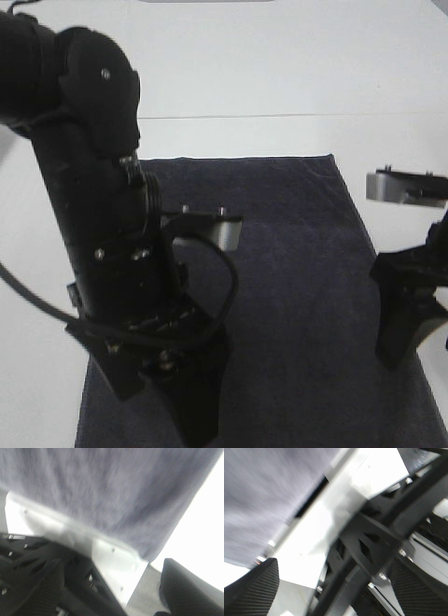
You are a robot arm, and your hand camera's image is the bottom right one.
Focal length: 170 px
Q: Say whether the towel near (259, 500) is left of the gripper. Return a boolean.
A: true
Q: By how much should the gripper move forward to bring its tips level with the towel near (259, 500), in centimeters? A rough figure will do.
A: 7 cm
